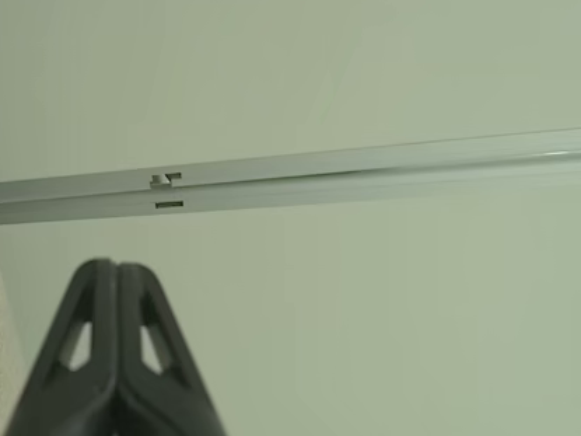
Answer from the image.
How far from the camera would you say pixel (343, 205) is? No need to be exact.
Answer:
The depth is 85 cm.
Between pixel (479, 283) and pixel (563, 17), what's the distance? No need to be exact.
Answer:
Best guess: 32 cm.
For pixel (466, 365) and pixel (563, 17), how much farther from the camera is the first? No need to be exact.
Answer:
Something like 21 cm.
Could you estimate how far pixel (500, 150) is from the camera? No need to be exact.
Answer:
Maybe 84 cm.
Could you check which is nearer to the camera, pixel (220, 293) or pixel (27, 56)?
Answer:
Closer: pixel (27, 56)
